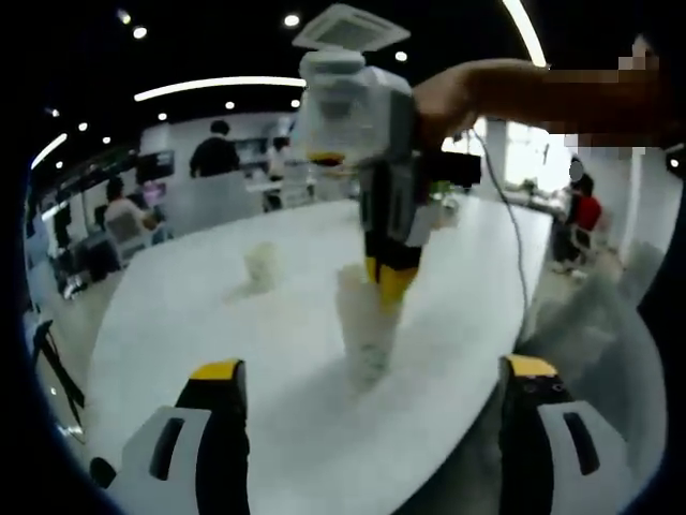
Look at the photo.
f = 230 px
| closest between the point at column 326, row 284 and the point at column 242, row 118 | point at column 326, row 284 |
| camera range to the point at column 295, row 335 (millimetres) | 318 |
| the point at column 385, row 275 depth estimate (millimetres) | 184 |
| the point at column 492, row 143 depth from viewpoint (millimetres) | 4234 |
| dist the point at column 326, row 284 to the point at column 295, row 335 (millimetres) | 155 |
